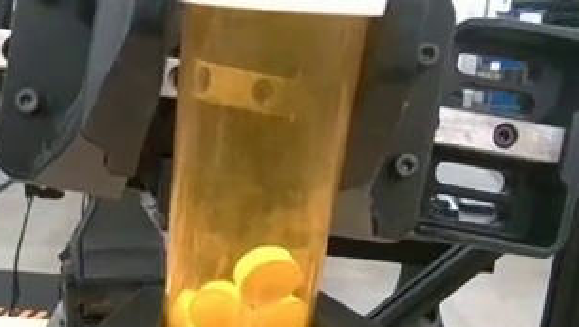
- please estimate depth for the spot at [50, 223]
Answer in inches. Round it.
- 134 inches
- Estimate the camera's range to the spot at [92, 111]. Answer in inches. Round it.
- 4 inches
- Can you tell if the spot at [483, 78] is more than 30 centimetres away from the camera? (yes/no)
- No
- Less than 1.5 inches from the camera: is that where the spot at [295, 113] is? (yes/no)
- No
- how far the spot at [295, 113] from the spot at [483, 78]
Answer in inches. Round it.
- 4 inches
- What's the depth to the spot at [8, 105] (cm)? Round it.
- 12 centimetres
